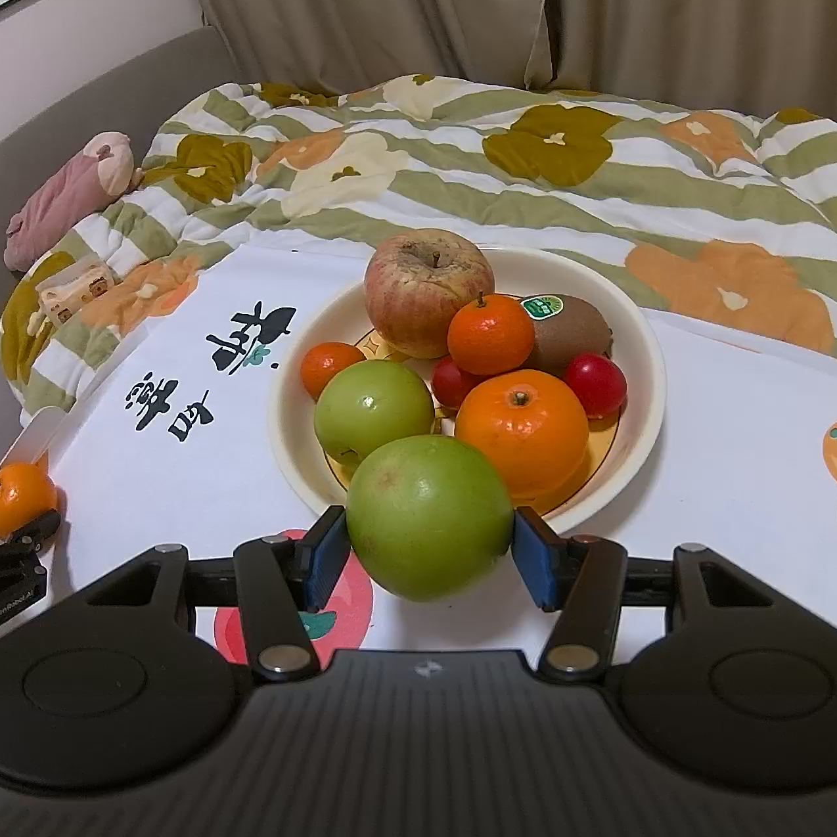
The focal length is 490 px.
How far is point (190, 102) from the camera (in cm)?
108.5
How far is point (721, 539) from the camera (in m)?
0.19
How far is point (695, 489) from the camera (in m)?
0.21
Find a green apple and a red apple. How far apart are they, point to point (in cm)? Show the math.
Green apple: at (427, 507), depth ≈ 12.0 cm
Red apple: at (420, 276), depth ≈ 23.7 cm
Gap across the image ≈ 8.9 cm
Depth gap = 23.7 - 12.0 = 11.7 cm
Total distance = √(gap across the image² + depth gap²) = √(8.9² + 11.7²) = 14.7 cm
